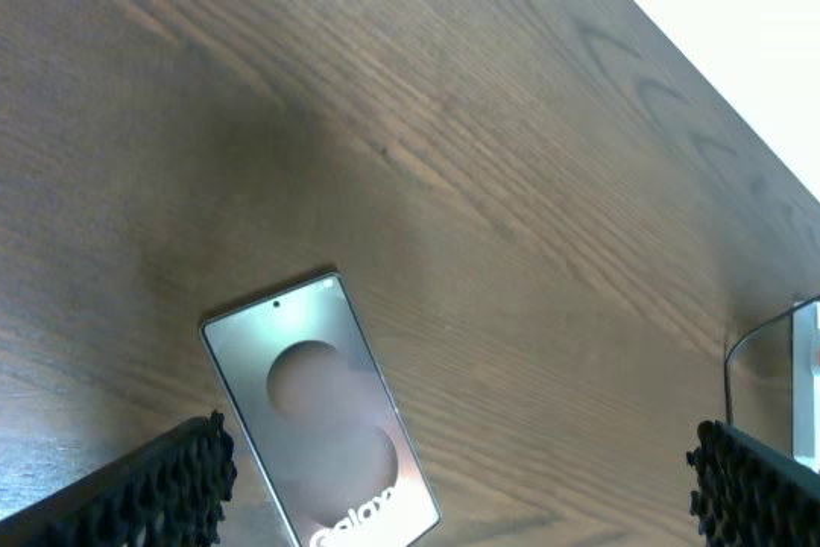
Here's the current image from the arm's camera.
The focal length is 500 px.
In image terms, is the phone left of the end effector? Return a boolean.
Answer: True
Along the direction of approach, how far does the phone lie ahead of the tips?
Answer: Roughly 14.6 centimeters.
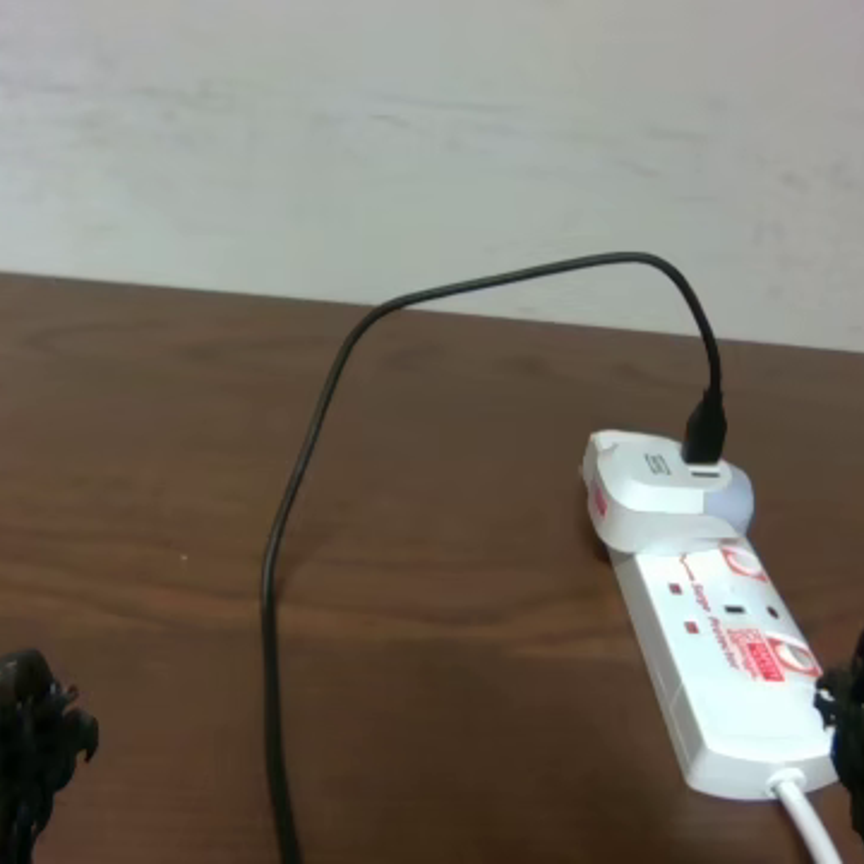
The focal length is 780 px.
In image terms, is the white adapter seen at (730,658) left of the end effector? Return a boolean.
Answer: False
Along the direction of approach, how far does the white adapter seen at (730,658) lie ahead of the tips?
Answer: Roughly 16.3 centimeters.
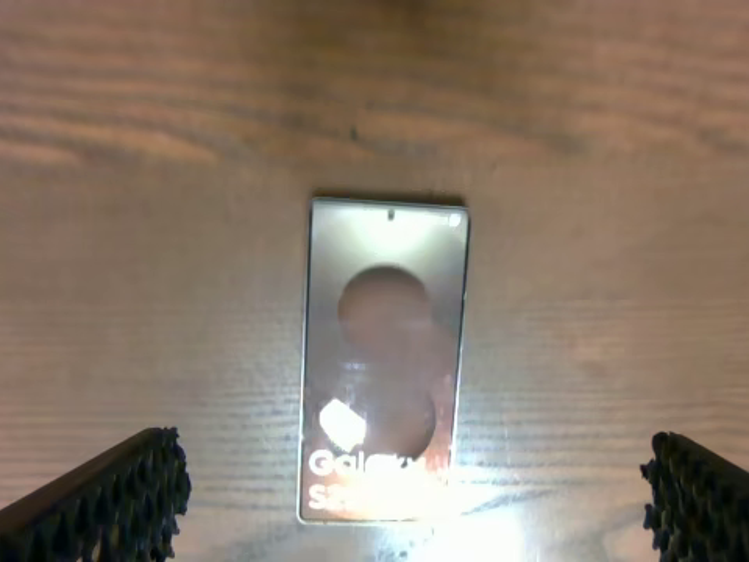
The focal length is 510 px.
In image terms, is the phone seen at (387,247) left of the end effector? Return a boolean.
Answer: True
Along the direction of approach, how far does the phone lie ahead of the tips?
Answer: Roughly 15.6 centimeters.
